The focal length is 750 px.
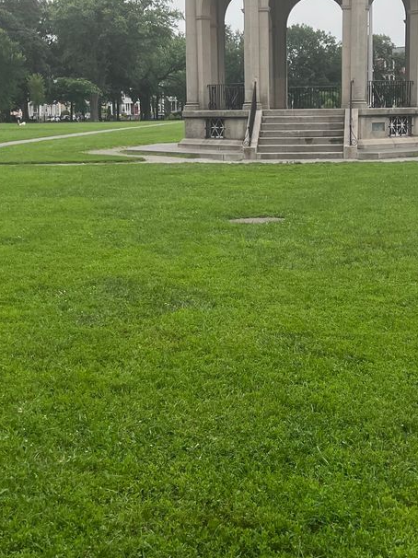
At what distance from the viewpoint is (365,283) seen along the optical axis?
8.10 metres

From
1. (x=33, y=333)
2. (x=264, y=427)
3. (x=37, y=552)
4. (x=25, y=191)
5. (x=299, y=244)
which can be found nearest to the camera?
(x=37, y=552)

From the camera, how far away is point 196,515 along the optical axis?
4149 millimetres

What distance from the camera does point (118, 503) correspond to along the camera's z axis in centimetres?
427

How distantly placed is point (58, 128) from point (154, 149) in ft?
98.2

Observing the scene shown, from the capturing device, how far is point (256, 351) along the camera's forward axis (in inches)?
247

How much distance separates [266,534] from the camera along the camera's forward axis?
398 centimetres

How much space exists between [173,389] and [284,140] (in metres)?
19.8

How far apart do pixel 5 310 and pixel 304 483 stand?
4.08m

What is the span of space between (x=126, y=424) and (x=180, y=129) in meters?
43.1

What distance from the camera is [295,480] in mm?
4401

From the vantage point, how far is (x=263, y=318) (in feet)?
23.2

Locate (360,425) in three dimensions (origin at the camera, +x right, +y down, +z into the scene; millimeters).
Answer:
(1002, 956, 4990)

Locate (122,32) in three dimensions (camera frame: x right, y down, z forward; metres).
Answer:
(-8.34, -23.94, 71.49)

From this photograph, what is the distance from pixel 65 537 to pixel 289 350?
2.75 metres

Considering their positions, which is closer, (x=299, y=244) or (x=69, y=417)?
(x=69, y=417)

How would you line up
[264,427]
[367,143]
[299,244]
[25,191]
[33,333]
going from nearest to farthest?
[264,427]
[33,333]
[299,244]
[25,191]
[367,143]

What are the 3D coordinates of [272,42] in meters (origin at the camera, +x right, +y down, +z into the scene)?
(2.75, -10.16, 31.30)

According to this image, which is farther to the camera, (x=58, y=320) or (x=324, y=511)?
(x=58, y=320)

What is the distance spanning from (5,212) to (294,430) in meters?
9.63

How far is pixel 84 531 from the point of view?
4065 millimetres

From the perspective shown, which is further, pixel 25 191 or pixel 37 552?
pixel 25 191

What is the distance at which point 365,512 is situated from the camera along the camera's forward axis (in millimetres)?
4088
